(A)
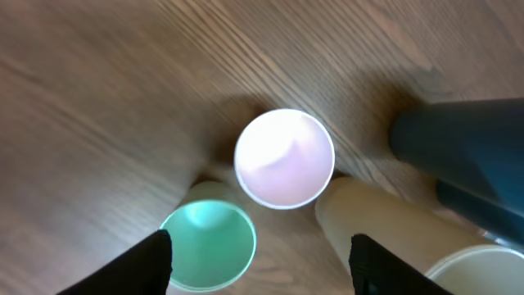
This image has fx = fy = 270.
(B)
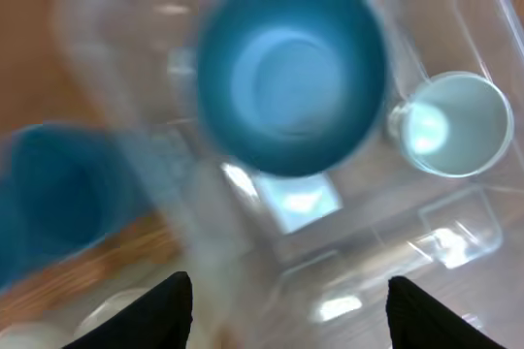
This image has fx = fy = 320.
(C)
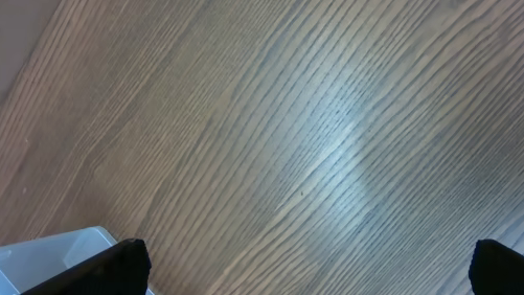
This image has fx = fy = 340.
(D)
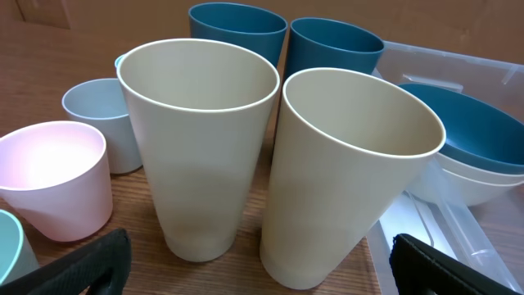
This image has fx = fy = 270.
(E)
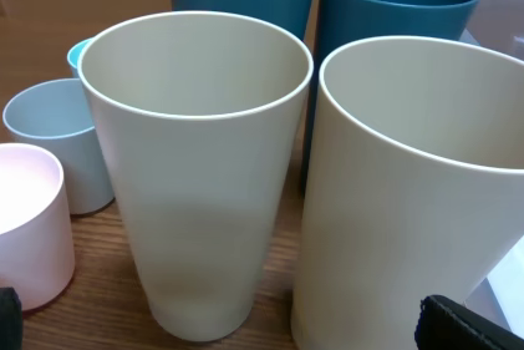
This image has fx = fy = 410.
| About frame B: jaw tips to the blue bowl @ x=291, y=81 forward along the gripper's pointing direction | 24.9cm |
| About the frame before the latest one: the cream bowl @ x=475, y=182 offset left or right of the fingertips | 21.2cm to the right |
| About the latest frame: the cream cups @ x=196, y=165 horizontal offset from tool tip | 0.8cm to the left |
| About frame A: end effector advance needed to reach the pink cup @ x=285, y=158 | 17.1cm |
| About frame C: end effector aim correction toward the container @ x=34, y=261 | 25.7cm to the left / 17.1cm down |
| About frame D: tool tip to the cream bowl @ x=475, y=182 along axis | 15.0cm |
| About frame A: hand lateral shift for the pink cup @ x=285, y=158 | 2.3cm to the right |
